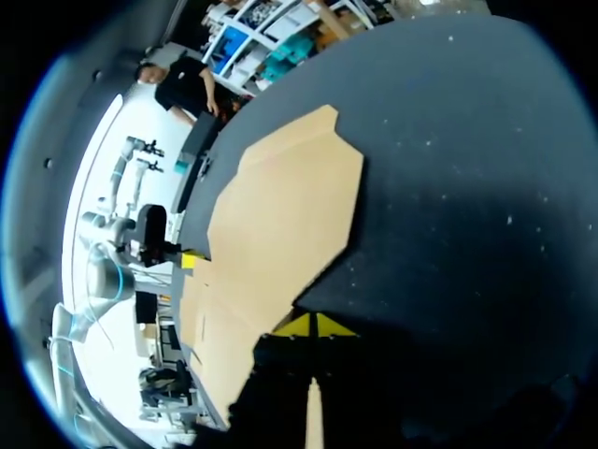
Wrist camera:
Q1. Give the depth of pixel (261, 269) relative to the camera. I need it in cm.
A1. ~16.5 cm.

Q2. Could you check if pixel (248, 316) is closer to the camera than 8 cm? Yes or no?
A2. No.

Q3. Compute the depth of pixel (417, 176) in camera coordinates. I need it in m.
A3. ~0.091 m.

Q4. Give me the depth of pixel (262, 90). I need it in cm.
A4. ~248.6 cm.

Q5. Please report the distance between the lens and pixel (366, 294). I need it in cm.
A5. ~9.7 cm.

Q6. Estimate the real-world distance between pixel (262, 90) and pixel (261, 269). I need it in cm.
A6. ~352.9 cm.

